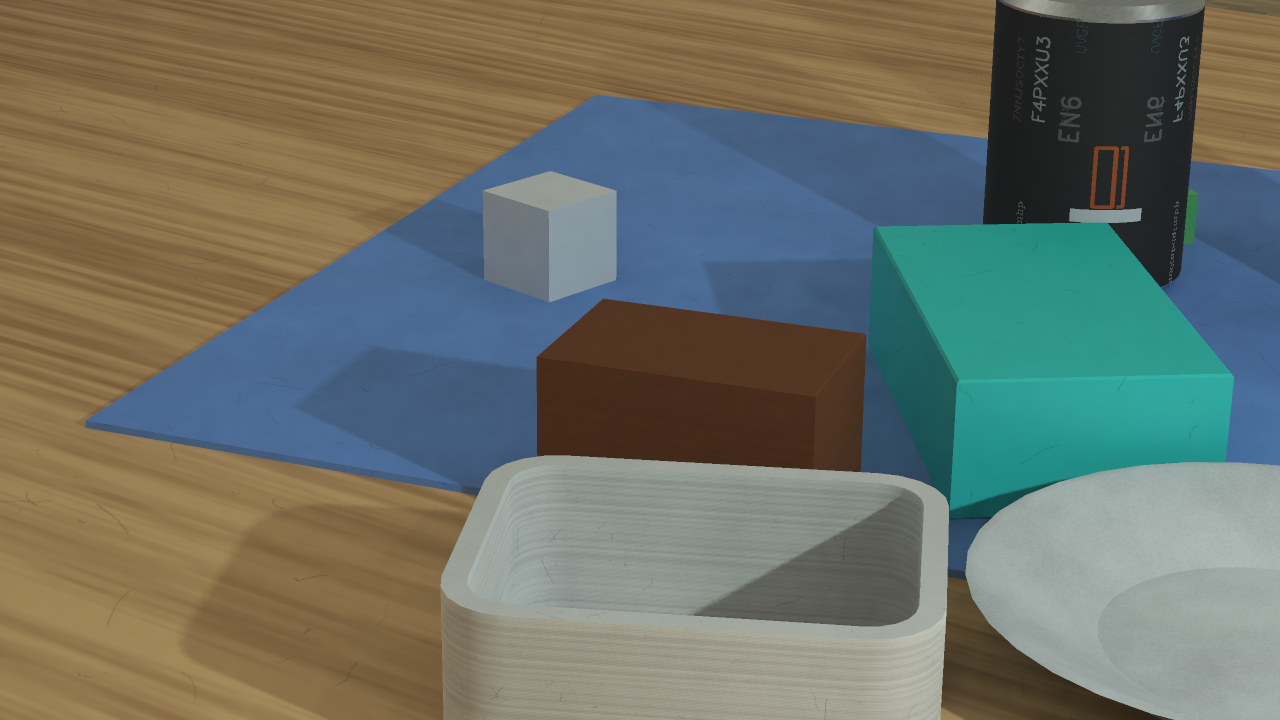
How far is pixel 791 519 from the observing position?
0.657 m

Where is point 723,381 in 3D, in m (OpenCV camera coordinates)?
(0.023, 0.006, 0.693)

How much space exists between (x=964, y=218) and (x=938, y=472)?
0.894 ft

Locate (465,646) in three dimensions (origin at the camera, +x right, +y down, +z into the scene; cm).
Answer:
(-4.1, 6.7, 58.5)

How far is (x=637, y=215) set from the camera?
1.000m

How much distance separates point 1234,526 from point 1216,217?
0.323 m

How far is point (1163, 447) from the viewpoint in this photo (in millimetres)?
729

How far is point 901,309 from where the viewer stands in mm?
800

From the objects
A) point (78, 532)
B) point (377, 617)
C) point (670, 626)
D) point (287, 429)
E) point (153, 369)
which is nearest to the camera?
point (670, 626)

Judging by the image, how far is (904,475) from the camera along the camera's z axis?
0.762 m

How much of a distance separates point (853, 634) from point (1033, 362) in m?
0.183

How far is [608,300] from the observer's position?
75.4 cm

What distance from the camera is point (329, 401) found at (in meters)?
0.814

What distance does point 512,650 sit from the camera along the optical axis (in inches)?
22.86

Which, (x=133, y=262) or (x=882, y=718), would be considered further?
(x=133, y=262)

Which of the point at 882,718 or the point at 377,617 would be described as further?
the point at 377,617

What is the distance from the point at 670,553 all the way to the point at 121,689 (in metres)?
0.147
